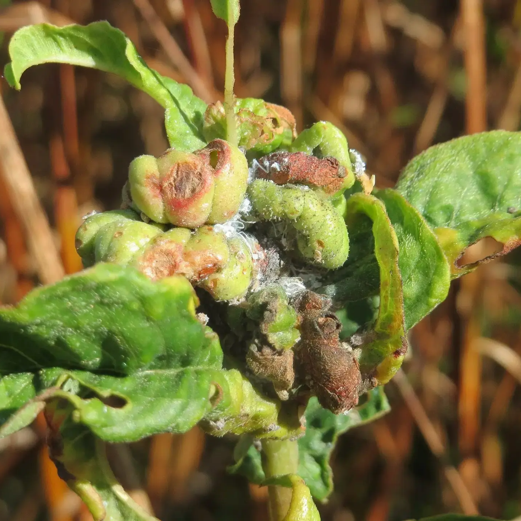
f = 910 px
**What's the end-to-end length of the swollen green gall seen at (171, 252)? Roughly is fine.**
Roughly 25 millimetres

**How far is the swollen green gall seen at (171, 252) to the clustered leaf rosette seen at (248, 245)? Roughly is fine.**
Roughly 16 millimetres

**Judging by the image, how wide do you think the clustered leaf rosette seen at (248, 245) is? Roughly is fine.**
Roughly 46 millimetres

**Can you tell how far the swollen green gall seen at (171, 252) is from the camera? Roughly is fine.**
Roughly 124 millimetres

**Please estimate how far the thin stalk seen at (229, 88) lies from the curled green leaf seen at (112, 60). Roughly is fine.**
Roughly 24 millimetres

